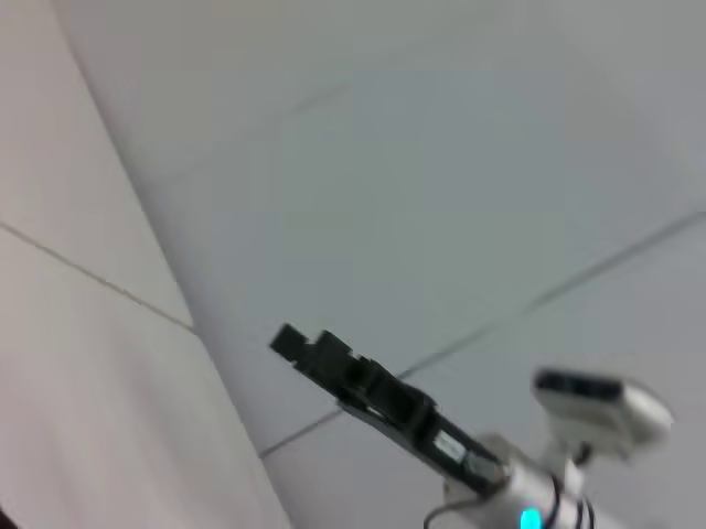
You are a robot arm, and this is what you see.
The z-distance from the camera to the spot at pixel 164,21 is 90.2 cm.
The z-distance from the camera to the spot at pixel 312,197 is 82.0 cm.
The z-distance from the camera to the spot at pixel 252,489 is 66.0 cm.
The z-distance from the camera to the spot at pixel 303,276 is 80.1 cm.
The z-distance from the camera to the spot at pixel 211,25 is 89.0 cm.
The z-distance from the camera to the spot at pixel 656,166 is 76.7 cm.
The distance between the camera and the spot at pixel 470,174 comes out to 79.5 cm.
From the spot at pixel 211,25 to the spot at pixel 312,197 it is 27.9 cm.
